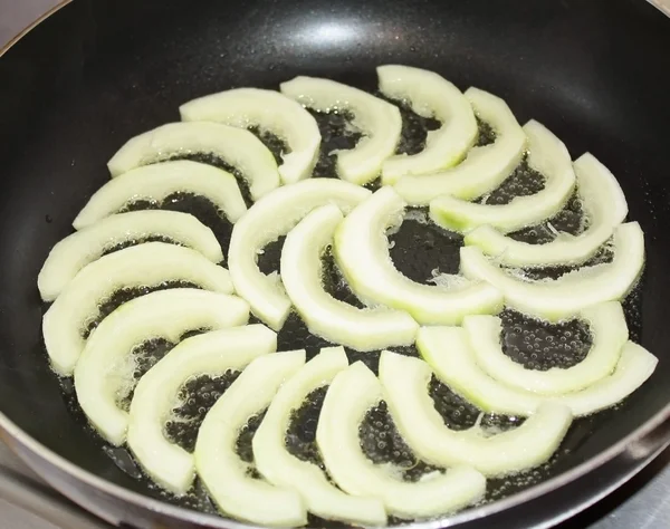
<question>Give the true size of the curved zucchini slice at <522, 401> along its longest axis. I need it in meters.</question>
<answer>0.075</answer>
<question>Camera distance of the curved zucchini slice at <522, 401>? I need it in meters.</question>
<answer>0.415</answer>
